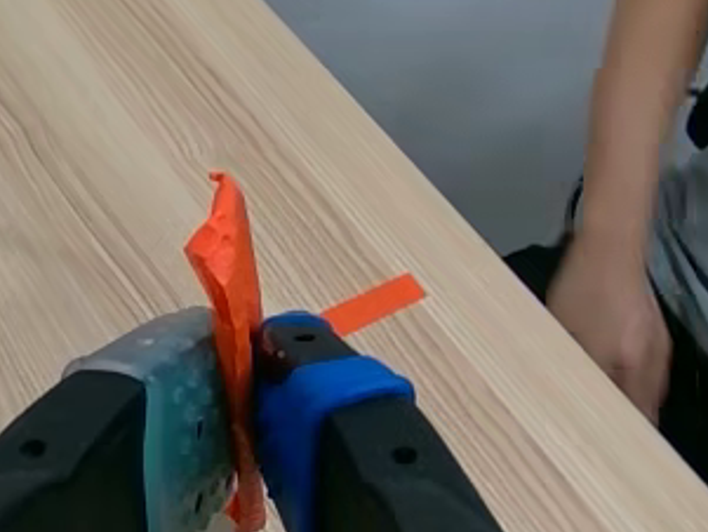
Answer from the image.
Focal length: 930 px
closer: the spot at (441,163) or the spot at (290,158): spot at (290,158)
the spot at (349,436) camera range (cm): 9.3
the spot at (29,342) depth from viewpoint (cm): 47.3
